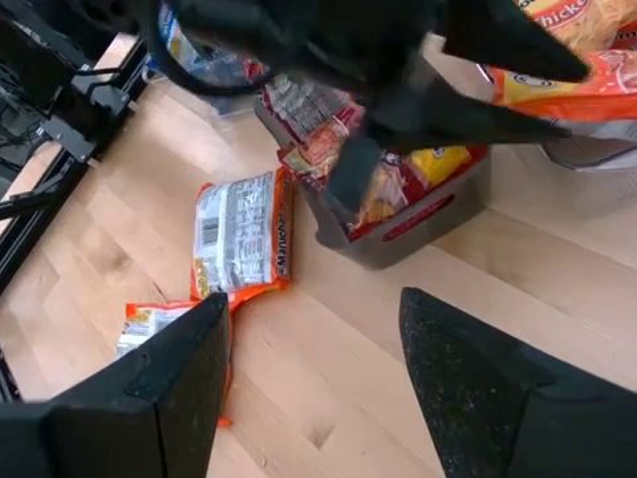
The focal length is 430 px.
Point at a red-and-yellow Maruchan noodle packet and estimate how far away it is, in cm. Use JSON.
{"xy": [243, 207], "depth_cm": 42.7}
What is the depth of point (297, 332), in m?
0.39
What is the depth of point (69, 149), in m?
0.66
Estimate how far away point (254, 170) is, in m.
0.49
